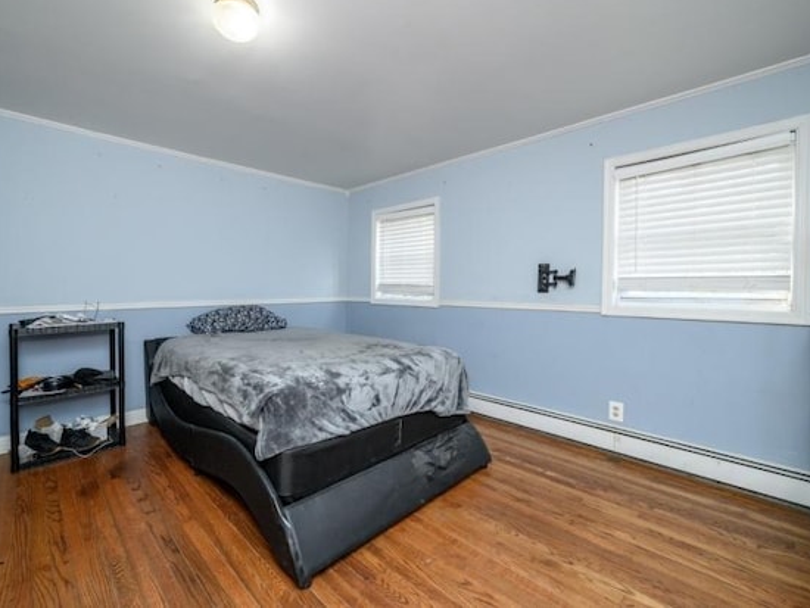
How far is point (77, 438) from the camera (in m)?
2.652
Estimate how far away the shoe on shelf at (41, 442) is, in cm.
254.1
